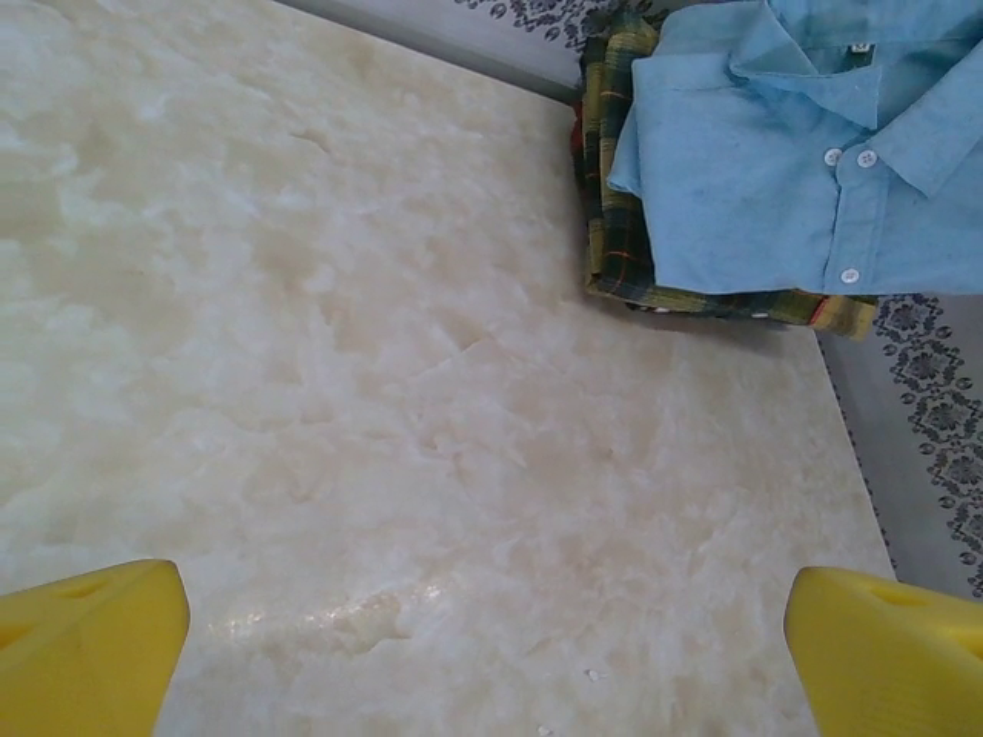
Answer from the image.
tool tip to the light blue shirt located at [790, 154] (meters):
0.420
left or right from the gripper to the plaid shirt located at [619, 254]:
right
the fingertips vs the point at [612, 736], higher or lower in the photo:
higher
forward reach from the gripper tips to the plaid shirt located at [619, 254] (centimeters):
38.6
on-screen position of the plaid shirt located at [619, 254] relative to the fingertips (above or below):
above
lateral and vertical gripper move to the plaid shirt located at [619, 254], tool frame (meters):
0.102 right / 0.049 down
